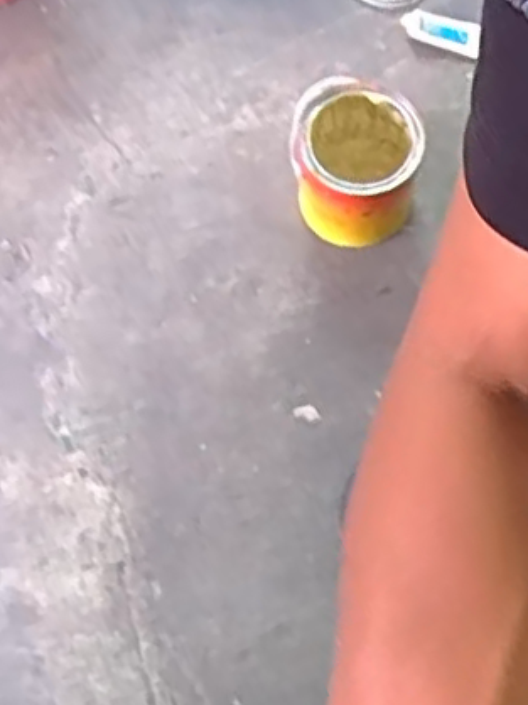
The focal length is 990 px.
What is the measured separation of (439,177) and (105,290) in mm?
493

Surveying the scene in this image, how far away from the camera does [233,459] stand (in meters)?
1.276

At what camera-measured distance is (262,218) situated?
137.8 centimetres

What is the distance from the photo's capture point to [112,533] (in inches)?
49.02

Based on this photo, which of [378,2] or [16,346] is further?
[378,2]

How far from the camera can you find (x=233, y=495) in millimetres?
1262

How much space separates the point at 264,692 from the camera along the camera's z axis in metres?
1.181

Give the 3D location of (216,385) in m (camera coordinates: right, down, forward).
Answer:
(-0.060, 0.043, 1.288)

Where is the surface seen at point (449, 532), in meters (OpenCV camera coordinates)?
(0.054, 0.052, 0.285)

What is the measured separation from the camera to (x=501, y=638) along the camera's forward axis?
28.2cm

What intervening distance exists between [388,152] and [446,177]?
0.114 meters

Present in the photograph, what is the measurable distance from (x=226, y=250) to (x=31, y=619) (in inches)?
20.95

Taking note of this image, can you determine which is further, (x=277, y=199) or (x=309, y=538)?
(x=277, y=199)

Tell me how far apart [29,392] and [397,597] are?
107.3 centimetres

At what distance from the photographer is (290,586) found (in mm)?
1220

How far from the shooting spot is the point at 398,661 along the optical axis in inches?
11.00

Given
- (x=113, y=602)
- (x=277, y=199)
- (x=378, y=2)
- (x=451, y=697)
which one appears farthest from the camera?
(x=378, y=2)

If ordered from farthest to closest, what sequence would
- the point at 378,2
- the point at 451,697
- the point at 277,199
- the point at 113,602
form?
the point at 378,2 > the point at 277,199 > the point at 113,602 > the point at 451,697

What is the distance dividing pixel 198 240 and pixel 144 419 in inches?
10.24

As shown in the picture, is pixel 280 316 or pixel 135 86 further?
pixel 135 86

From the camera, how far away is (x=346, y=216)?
4.162ft

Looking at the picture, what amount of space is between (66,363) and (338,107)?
19.38 inches

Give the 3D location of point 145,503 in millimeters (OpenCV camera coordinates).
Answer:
(-146, 188, 1246)
